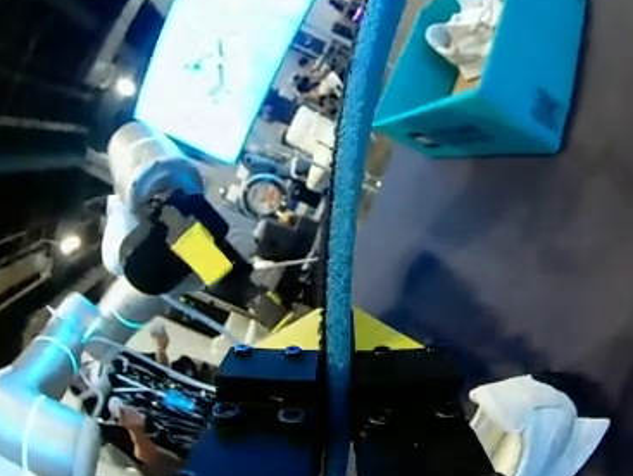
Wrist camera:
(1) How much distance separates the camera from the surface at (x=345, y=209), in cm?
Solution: I'd say 8 centimeters.
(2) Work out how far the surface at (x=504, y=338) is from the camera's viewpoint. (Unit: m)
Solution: Approximately 0.36 meters.
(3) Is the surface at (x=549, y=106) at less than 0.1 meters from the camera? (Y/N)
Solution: N
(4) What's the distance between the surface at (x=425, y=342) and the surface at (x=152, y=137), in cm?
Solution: Around 47 centimeters, point to point.
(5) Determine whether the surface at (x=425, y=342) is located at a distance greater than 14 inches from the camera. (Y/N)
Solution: Y
